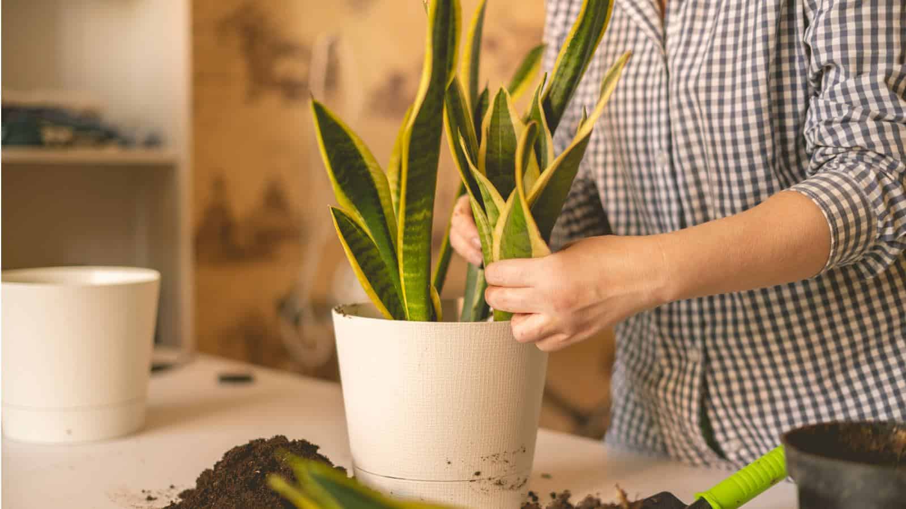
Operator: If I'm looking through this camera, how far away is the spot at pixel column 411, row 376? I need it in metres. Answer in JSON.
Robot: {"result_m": 1.058}
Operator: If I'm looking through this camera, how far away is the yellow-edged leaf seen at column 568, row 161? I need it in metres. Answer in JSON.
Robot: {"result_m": 1.025}
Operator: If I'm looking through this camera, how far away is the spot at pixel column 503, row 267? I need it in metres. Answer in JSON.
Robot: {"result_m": 1.037}
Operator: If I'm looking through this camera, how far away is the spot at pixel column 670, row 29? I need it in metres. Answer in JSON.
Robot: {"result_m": 1.427}
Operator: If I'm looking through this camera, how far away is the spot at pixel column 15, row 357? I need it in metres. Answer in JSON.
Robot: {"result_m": 1.319}
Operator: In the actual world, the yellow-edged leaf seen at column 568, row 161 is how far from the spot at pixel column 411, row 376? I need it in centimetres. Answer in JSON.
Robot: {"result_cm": 21.9}
